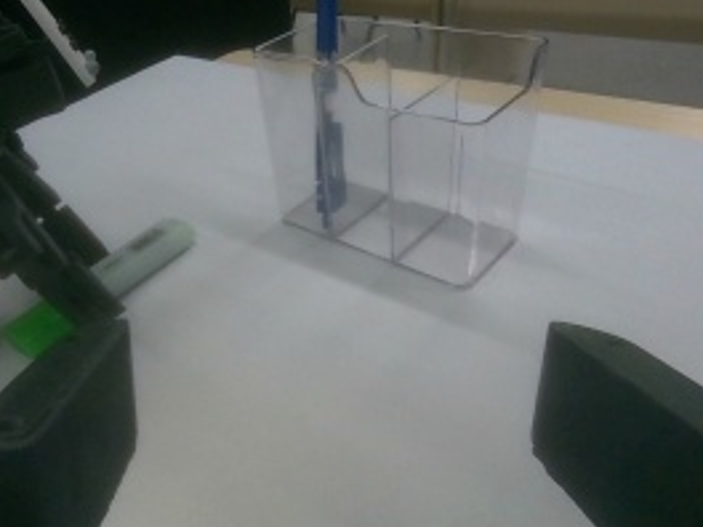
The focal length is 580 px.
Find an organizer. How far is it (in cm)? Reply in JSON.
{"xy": [400, 121], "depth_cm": 25.1}
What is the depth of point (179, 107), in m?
0.519
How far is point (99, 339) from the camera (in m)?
0.088
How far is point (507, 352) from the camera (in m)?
0.253
